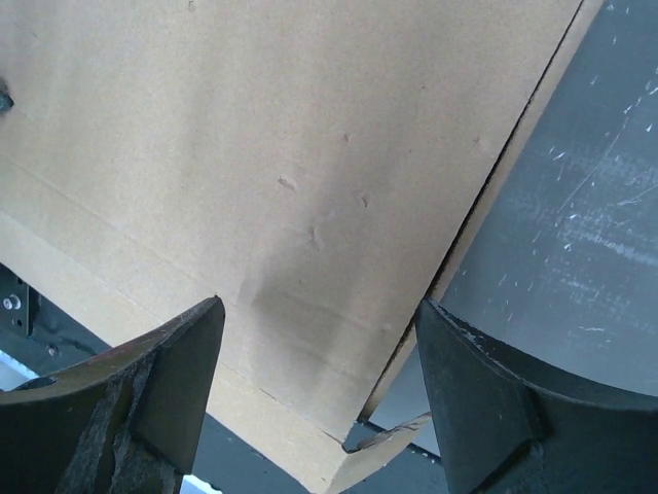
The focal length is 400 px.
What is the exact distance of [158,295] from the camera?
0.603ft

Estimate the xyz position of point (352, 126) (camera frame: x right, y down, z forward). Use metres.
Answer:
(0.008, -0.043, 0.139)

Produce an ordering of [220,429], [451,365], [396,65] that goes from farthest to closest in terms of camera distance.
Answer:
1. [220,429]
2. [396,65]
3. [451,365]

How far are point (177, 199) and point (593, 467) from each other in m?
0.162

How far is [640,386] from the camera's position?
0.616 feet

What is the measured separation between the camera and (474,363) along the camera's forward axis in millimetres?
92

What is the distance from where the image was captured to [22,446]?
51 mm

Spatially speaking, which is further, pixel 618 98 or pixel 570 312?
pixel 570 312

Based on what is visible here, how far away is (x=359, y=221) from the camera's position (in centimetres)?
14.3

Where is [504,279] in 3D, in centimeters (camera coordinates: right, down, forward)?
(8.7, 1.4, 19.9)

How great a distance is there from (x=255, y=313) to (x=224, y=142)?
0.227ft

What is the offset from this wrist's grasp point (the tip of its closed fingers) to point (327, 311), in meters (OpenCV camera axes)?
(0.003, 0.003, 0.004)

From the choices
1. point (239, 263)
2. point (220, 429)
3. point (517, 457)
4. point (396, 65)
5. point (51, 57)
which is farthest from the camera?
point (220, 429)

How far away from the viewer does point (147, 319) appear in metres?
0.190

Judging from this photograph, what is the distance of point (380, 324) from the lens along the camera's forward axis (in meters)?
0.147

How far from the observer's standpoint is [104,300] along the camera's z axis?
20.0 cm

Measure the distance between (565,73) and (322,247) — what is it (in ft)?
0.422

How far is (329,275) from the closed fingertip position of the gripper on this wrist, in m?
0.012

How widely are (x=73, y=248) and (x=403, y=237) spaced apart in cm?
16.8

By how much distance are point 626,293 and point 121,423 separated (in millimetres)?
205

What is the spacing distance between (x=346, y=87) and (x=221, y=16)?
0.193ft

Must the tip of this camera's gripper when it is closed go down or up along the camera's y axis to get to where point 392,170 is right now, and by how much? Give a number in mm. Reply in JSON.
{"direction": "up", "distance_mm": 47}

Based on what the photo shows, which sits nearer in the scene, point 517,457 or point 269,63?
point 517,457

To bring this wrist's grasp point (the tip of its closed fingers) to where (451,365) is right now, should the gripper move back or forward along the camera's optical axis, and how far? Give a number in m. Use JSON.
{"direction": "back", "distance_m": 0.041}

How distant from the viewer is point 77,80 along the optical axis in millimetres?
183

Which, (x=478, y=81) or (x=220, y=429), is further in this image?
(x=220, y=429)

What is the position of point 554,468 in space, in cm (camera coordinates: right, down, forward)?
(3.5, 3.4, 6.2)
